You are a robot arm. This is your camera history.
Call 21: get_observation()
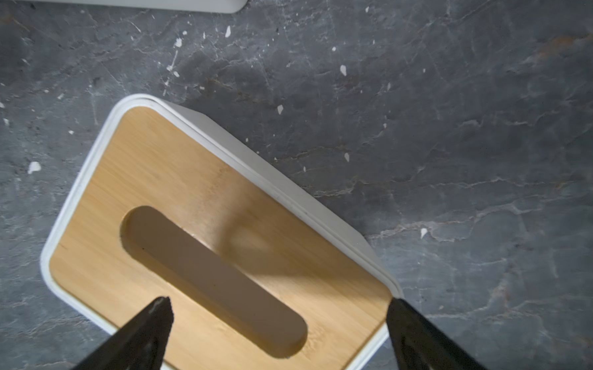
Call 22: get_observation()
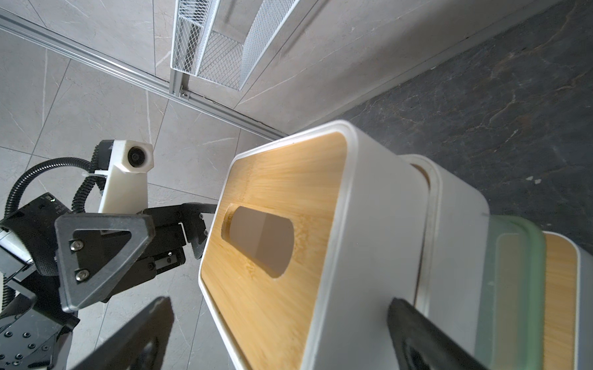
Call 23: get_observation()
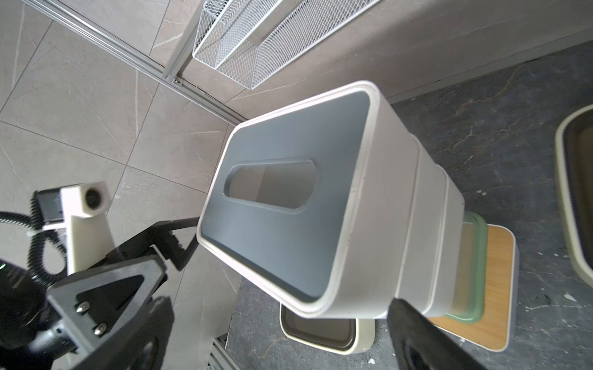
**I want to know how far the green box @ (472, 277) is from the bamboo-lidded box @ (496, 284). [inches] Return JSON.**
{"answer_in": 0.9}

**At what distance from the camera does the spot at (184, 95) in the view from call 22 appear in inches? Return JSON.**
{"answer_in": 27.6}

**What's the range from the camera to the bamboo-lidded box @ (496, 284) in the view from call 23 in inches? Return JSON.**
{"answer_in": 10.6}

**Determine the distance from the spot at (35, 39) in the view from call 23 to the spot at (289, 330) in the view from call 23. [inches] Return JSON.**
{"answer_in": 34.5}

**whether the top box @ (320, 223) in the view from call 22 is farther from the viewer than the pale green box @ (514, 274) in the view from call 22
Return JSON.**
{"answer": false}

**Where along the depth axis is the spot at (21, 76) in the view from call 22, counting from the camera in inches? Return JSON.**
{"answer_in": 20.2}

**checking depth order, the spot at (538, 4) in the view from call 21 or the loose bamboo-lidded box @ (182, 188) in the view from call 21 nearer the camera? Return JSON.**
{"answer": "loose bamboo-lidded box @ (182, 188) in the view from call 21"}

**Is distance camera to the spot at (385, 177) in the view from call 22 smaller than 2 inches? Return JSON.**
{"answer": false}

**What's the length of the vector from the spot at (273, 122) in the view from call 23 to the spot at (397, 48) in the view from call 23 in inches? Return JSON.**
{"answer_in": 15.4}

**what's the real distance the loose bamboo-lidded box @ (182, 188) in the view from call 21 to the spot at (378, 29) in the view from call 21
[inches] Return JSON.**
{"answer_in": 6.2}

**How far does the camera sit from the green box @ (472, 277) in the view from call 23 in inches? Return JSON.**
{"answer_in": 11.0}

